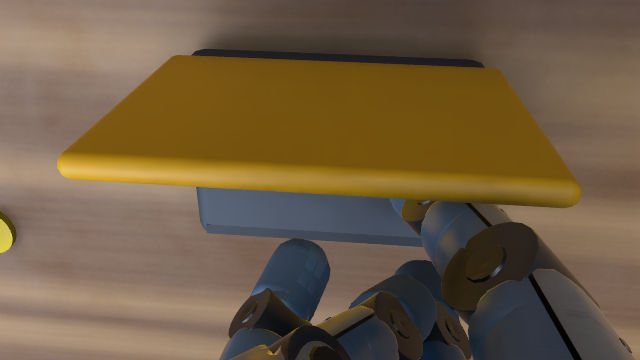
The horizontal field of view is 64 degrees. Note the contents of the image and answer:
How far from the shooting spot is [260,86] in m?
0.133

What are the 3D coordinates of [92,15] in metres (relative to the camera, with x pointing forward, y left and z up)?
(0.176, 0.077, 0.056)

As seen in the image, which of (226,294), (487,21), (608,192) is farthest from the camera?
(226,294)

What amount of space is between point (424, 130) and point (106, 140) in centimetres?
6.6

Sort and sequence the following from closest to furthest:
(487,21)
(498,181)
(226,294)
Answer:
1. (498,181)
2. (487,21)
3. (226,294)

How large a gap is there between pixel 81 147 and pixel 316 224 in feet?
0.334

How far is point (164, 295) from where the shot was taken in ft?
0.782

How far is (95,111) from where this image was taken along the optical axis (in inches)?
7.63

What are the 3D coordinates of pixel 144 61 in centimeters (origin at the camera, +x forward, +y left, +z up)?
(18.2, 6.2, 4.2)

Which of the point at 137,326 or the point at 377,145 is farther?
the point at 137,326

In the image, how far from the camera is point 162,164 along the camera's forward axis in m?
0.098

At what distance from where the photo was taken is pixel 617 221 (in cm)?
19.9

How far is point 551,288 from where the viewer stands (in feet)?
0.223

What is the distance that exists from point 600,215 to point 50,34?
21.3 centimetres

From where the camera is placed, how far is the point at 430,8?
0.166 metres

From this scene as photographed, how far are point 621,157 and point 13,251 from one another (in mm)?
254

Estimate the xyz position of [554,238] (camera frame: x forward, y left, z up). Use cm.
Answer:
(20.5, -9.3, -2.3)

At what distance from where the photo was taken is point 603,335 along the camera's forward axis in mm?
60

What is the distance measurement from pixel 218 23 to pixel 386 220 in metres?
0.090

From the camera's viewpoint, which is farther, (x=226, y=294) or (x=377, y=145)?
(x=226, y=294)

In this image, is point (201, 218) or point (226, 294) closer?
point (201, 218)

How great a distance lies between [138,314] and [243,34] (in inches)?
5.78

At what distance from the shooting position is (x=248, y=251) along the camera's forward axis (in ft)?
0.726
